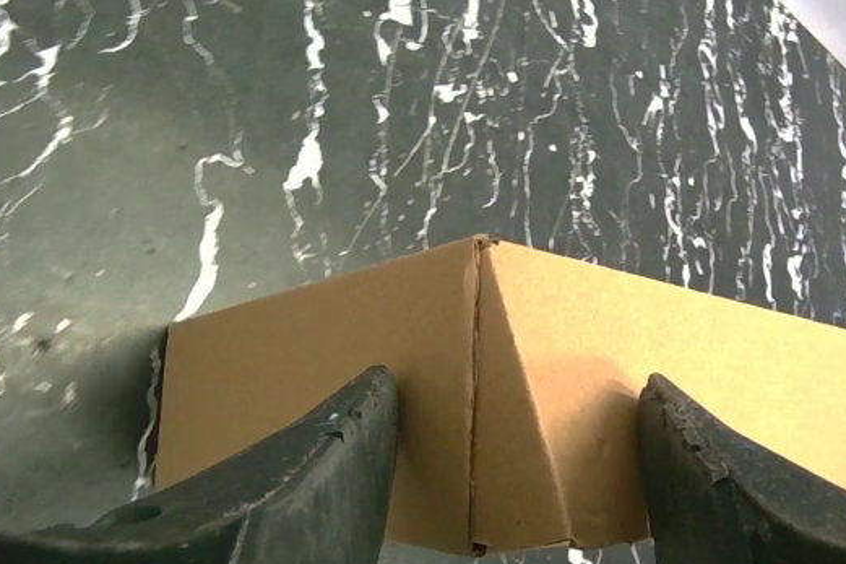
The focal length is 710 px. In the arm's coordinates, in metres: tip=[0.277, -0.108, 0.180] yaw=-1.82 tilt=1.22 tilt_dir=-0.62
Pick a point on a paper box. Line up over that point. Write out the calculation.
Paper box: at (522, 337)
Going straight down, the gripper lands at: (515, 387)
Offset right in the picture ≈ -0.012 m
Offset up in the picture ≈ 0.008 m
Picture right, in the arm's axes = (cos(yaw), sin(yaw)) = (cos(-1.82), sin(-1.82)) = (-0.247, -0.969)
Picture up, in the arm's axes = (-sin(yaw), cos(yaw)) = (0.969, -0.247)
Move = offset right · picture right + offset up · picture up = -0.012 · (-0.247, -0.969) + 0.008 · (0.969, -0.247) = (0.011, 0.010) m
Goal = tip + move = (0.277, -0.108) + (0.011, 0.010) = (0.288, -0.098) m
Length of the move = √(0.011² + 0.010²) = 0.015 m
Lined up already (within 0.02 m)? 0.015 < 0.02, so yes
